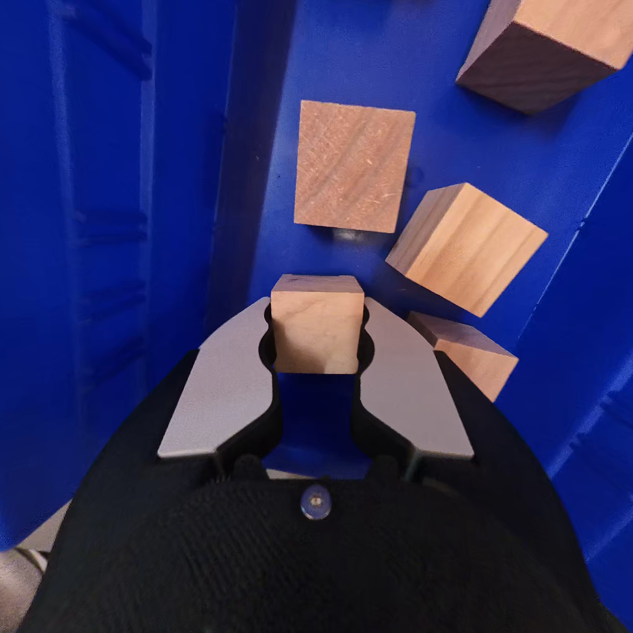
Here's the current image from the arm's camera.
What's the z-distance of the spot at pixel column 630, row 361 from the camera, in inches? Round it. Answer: 4 inches.
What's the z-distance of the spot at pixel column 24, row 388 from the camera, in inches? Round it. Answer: 3 inches.
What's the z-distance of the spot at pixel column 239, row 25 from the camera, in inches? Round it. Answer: 4 inches.
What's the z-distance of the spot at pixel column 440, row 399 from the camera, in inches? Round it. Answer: 3 inches.
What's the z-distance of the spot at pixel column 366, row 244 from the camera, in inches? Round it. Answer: 6 inches.
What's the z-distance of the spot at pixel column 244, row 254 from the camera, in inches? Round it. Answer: 6 inches.
